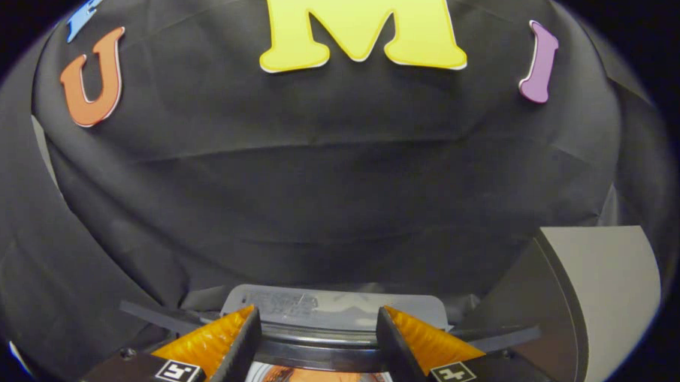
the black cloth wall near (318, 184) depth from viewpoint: 528 mm
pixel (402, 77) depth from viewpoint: 382 mm
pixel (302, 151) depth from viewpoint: 476 mm
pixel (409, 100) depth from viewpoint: 412 mm
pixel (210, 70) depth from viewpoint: 355 mm
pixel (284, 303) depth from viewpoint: 300 mm
